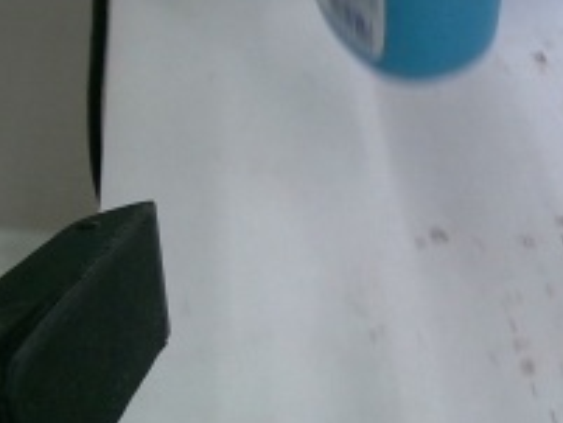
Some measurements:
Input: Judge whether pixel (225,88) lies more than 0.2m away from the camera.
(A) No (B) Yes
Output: B
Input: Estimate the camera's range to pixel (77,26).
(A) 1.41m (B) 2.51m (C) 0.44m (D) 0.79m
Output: A
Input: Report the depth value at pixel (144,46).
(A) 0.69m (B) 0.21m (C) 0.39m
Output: C
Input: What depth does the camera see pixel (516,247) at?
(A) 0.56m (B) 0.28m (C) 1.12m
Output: B
